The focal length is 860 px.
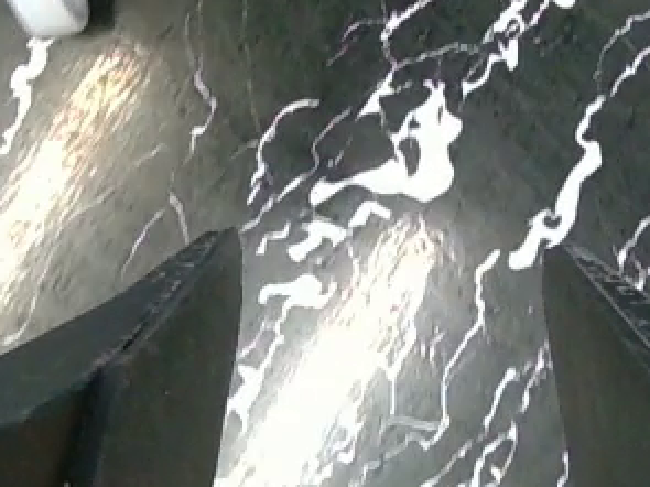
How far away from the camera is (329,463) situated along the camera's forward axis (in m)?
0.31

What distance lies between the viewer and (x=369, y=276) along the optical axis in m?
0.30

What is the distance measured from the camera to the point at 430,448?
1.018ft

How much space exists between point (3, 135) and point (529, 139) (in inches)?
6.81

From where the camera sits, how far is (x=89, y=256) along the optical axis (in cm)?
28.9

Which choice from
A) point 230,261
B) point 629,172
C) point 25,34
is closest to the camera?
point 230,261

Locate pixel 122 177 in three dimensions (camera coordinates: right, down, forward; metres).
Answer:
(-0.065, -0.022, 0.285)

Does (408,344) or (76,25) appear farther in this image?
(408,344)

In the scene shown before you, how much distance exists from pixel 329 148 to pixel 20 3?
10.6cm

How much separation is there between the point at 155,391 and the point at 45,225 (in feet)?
0.64

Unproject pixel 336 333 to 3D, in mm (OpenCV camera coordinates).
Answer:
(4, 30, 300)

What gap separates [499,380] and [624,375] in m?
0.21

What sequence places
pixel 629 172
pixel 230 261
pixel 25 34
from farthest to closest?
pixel 629 172
pixel 25 34
pixel 230 261

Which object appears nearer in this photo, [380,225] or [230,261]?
[230,261]

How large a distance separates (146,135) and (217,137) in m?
0.02

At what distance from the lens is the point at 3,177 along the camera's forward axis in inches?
11.10

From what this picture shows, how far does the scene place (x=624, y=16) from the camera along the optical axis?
0.938ft

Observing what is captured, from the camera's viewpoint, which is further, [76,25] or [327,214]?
[327,214]

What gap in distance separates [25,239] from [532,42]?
0.18 metres

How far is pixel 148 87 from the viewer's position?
0.917 feet

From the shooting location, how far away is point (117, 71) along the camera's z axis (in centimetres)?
27.8

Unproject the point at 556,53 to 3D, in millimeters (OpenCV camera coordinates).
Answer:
(80, -65, 287)

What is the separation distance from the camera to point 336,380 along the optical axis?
30.3 cm
